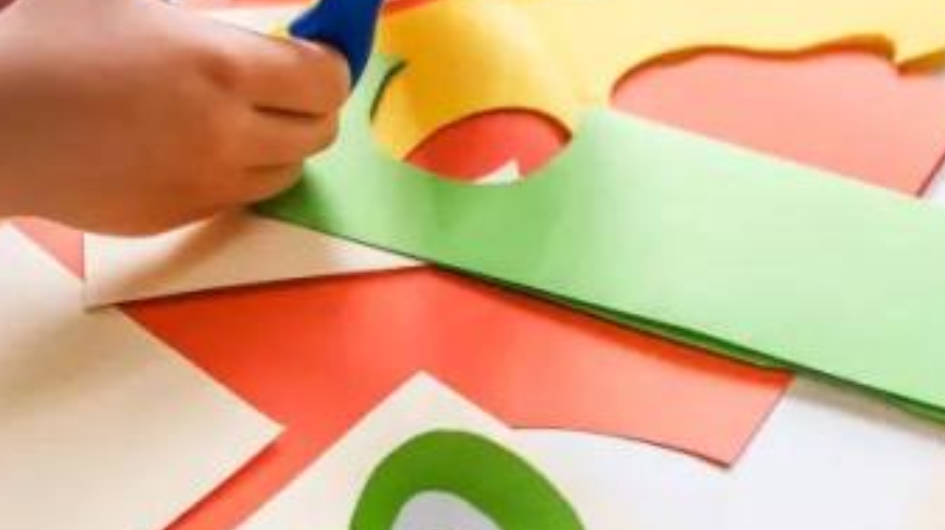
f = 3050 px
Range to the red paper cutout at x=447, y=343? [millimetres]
653
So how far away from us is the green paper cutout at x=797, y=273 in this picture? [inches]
26.0
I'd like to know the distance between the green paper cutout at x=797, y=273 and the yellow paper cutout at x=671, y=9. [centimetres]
9.1
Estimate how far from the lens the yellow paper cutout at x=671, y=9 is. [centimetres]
72.3
